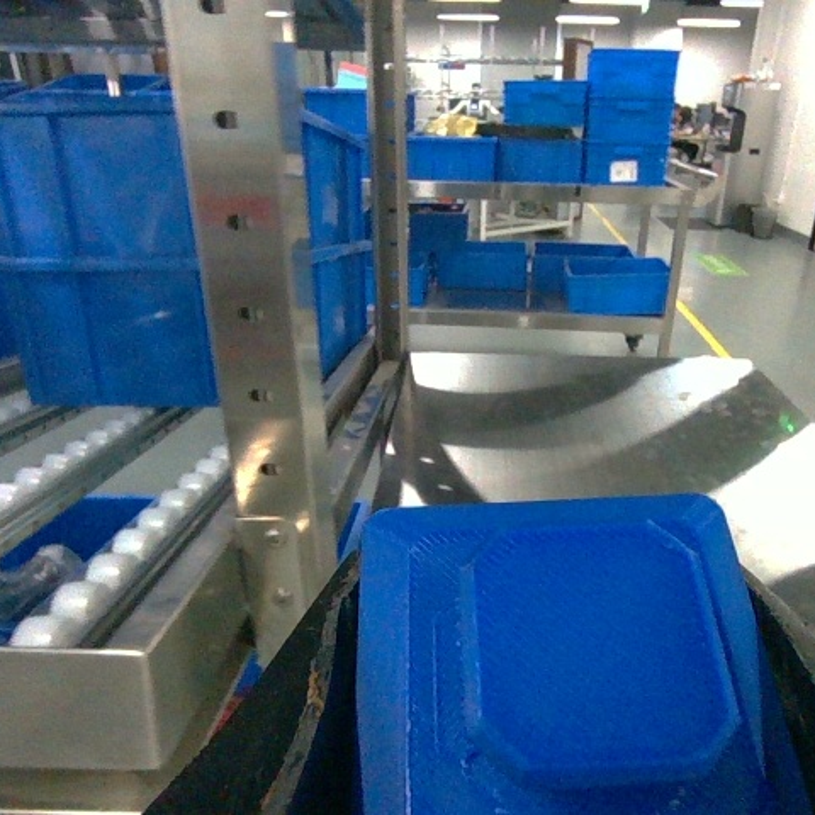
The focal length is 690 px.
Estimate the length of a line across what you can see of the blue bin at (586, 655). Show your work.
Physical size ≈ 4.5 cm
Edges: (359, 655), (761, 655)
Size in the image = 761 − 359 = 402 px
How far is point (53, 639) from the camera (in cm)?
38.0
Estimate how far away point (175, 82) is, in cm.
32.5
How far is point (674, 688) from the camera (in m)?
0.069
